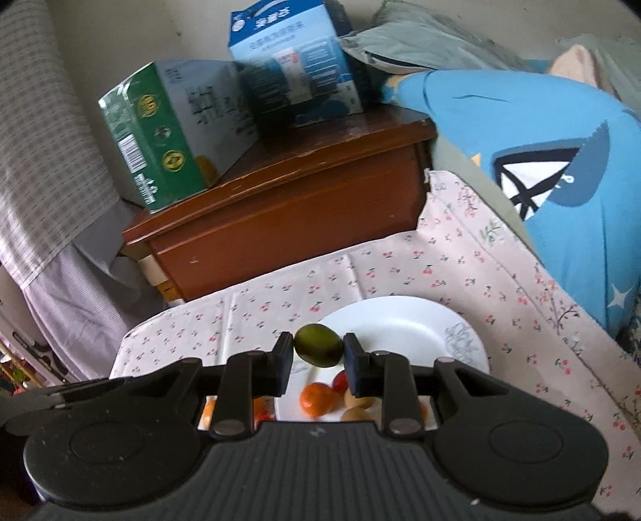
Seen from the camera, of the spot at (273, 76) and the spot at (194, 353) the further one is the spot at (273, 76).
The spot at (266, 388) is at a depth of 9.3 centimetres.
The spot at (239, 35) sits 46.6 centimetres from the camera.
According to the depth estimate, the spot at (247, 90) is 54.2 centimetres from the camera.
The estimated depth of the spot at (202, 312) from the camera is 45.2 centimetres.
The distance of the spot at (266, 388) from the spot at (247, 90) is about 62.8 centimetres.
